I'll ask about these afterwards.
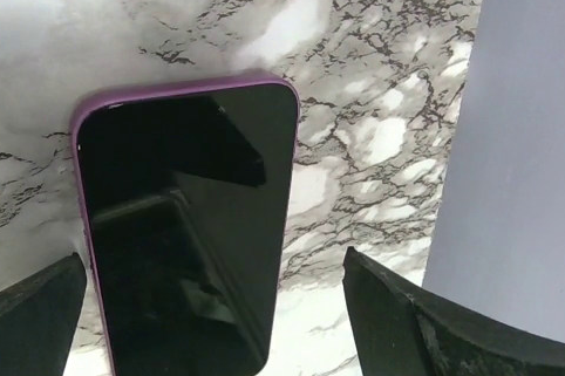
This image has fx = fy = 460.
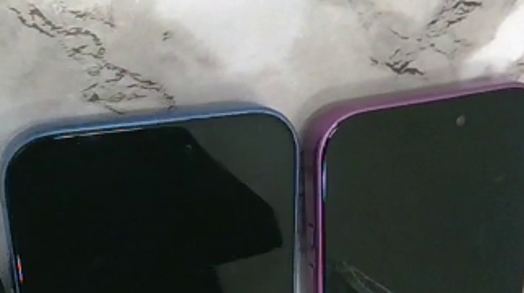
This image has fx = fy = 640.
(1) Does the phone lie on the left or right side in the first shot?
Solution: left
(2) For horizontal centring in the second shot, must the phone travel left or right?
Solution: right
